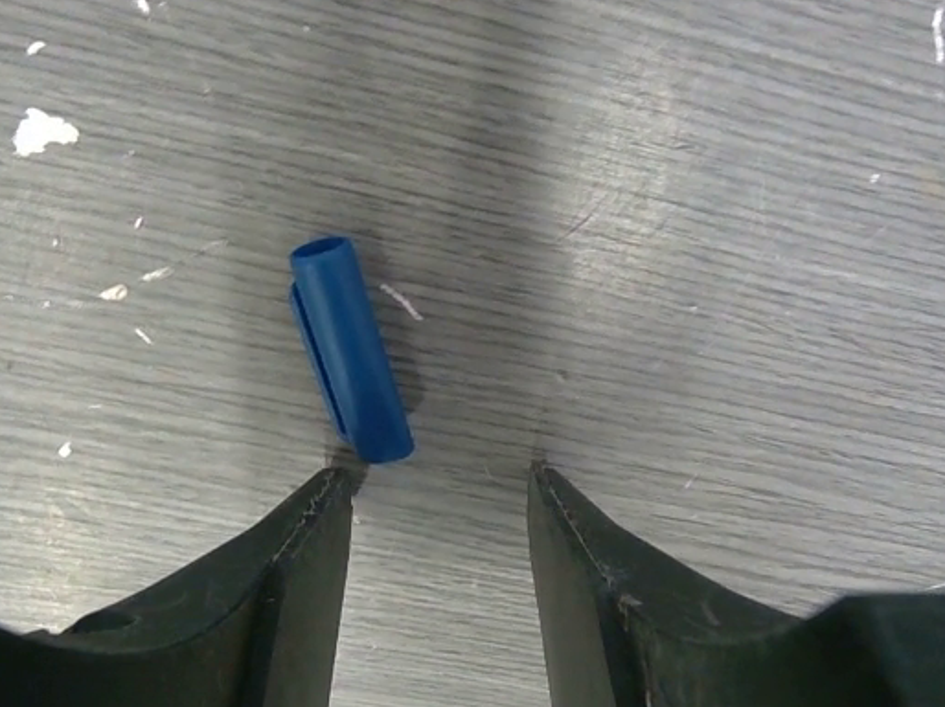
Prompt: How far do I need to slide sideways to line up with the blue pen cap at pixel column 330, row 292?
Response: left 1.7 cm

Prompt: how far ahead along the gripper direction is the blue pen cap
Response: roughly 0.8 cm

